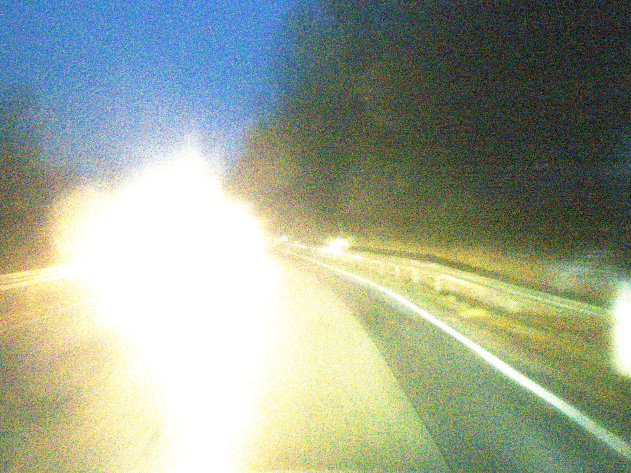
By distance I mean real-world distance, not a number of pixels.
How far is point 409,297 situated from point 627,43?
29.5ft

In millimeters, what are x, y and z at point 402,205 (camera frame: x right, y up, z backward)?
(4837, 1675, -35997)

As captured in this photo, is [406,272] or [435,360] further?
[406,272]

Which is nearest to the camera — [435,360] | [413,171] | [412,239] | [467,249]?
[435,360]

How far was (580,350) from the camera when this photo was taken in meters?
8.45

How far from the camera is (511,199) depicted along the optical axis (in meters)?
21.8

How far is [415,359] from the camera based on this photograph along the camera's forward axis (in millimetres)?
8170

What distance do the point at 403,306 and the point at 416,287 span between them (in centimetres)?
361

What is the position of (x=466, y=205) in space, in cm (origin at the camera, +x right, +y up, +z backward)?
(590, 117, -2520)

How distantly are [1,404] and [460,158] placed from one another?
23149mm

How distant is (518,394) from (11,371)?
18.0ft

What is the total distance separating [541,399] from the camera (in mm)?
6297

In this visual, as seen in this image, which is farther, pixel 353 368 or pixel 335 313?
pixel 335 313

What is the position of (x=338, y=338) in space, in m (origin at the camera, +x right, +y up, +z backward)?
(0.35, -1.49, -9.89)

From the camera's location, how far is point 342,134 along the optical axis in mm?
40956

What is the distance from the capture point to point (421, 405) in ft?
20.2

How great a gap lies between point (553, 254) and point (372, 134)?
19611 millimetres

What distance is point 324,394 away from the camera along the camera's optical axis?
21.6ft

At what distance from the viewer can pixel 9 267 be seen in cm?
5653

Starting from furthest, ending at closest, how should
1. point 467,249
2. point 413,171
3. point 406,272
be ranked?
point 413,171, point 406,272, point 467,249

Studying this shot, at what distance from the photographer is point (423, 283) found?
65.7 ft

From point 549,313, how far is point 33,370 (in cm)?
923
